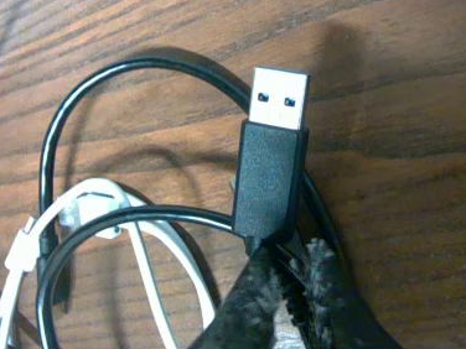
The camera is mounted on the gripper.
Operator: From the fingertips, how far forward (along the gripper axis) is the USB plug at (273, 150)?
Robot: 9mm
